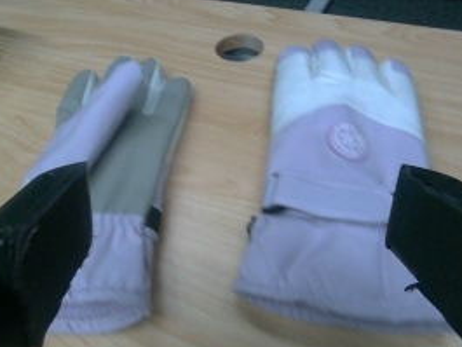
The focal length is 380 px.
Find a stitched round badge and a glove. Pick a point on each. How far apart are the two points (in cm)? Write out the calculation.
Stitched round badge: at (347, 140), depth: about 24.7 cm
Glove: at (321, 274), depth: about 19.8 cm
Gap across the image: about 8.1 cm
Depth gap = 24.7 - 19.8 = 4.9 cm
Straight-line distance = sqrt(gap across the image^2 + depth gap^2) = sqrt(8.1^2 + 4.9^2) = 9.5 cm
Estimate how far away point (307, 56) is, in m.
0.316
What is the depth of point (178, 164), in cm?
29.8
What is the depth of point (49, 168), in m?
0.261
